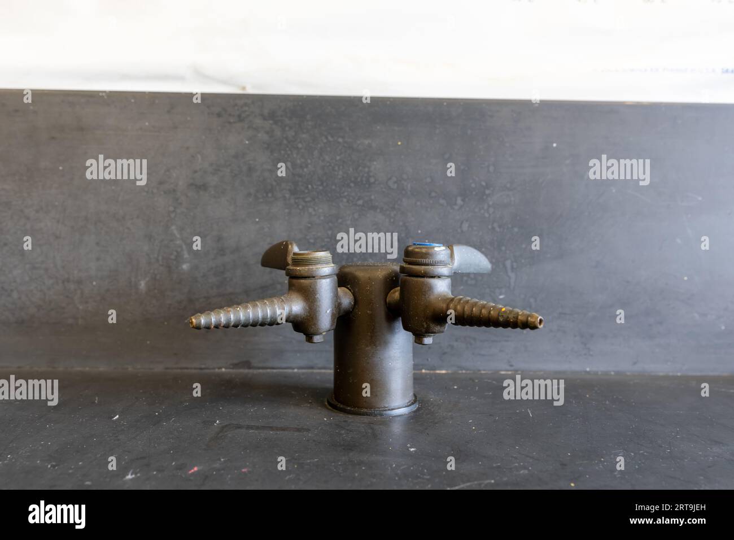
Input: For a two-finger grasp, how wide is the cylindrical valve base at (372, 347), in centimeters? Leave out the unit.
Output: 4.5
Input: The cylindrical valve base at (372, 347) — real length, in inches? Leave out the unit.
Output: 3.4
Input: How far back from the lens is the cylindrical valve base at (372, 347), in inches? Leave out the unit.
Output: 16.3
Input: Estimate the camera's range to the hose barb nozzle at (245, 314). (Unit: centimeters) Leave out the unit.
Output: 37.4
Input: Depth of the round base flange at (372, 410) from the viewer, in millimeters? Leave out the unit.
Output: 415
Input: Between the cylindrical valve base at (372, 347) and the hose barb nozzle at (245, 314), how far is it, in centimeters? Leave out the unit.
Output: 8.0
